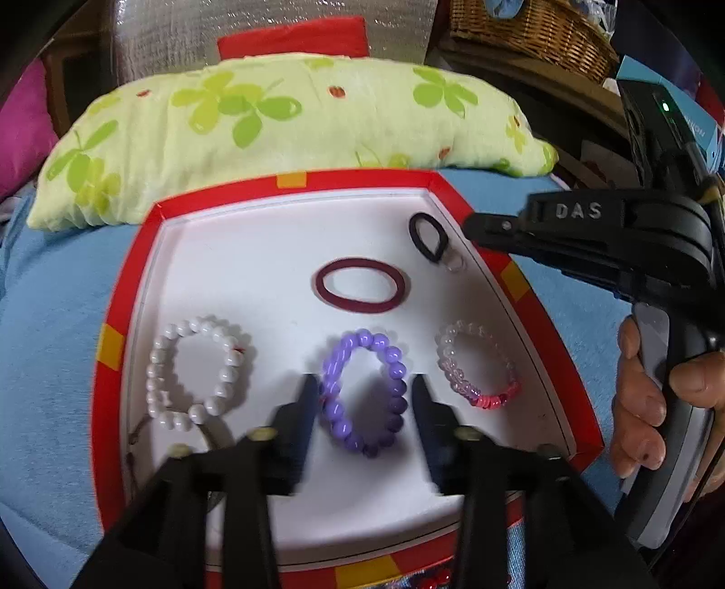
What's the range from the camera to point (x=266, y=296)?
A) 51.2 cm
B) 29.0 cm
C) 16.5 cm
C
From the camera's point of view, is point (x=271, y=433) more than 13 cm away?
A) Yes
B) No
B
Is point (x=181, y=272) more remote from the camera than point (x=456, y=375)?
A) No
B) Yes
B
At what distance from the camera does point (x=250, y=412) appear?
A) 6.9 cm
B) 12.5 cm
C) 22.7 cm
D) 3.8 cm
B
